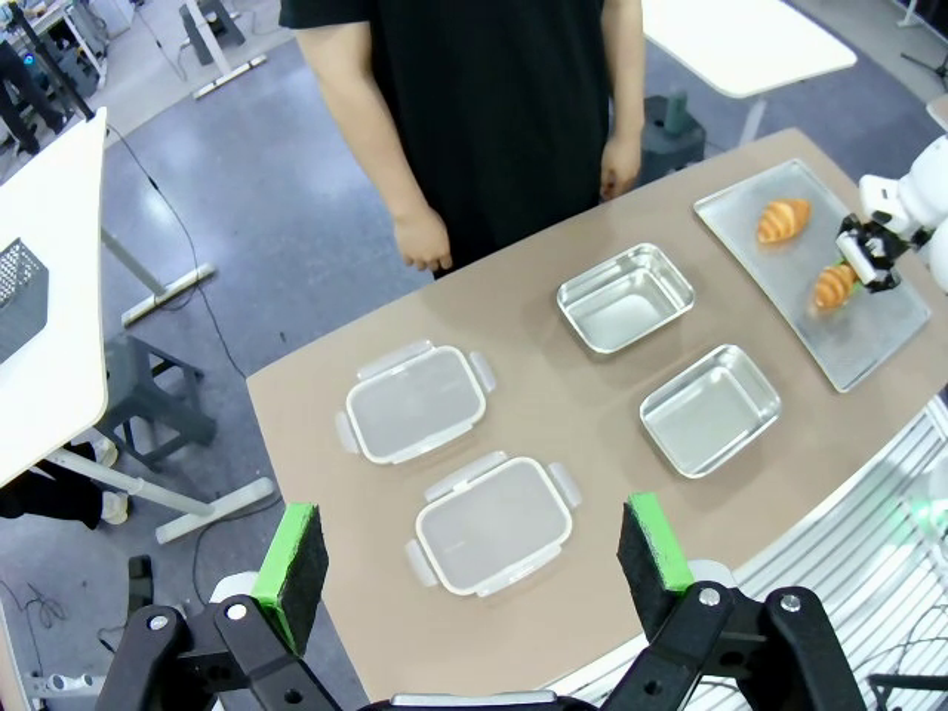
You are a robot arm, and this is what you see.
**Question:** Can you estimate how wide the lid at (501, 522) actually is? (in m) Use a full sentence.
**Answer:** The true width of the lid at (501, 522) is 0.192 meters.

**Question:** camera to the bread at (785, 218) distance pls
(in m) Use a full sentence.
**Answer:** Relative to the camera, the bread at (785, 218) sits at a depth of 0.783 meters.

